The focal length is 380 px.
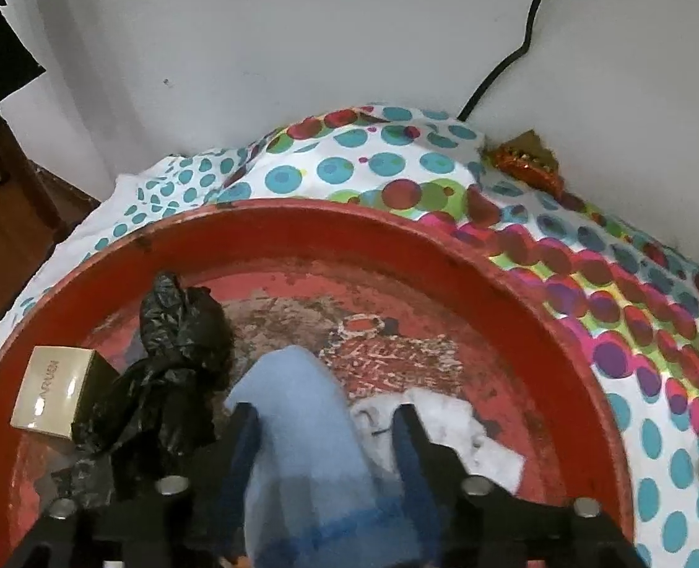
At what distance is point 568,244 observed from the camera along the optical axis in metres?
0.24

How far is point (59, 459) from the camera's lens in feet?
0.48

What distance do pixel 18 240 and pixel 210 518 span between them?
181.3cm

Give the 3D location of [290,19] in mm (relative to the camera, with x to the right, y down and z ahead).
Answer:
(-53, -267, 312)

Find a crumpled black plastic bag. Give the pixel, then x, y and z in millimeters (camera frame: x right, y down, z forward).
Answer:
(169, 379), at (-74, 39, 141)

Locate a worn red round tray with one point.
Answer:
(566,329)

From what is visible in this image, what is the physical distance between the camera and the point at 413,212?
240 millimetres

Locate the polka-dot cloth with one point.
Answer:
(671, 379)

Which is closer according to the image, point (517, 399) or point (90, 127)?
point (517, 399)

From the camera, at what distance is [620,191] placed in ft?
0.83

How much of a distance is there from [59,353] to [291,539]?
137mm

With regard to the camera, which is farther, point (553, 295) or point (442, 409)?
point (553, 295)

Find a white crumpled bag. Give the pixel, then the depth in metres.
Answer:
(454, 428), 0.130 metres

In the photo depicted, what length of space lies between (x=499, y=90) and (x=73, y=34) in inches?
31.05

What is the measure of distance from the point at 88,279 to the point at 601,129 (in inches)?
14.68

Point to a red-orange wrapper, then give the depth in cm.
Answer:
[529,159], 27.5 cm

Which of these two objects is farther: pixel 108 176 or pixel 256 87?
pixel 108 176

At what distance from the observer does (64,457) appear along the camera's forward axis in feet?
0.48

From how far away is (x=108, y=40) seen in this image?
463 mm

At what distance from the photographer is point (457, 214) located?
240 millimetres

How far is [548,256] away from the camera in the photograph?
0.23 m

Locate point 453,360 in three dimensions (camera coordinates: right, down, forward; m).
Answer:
(0.054, 0.038, 0.188)

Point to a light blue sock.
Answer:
(312,459)
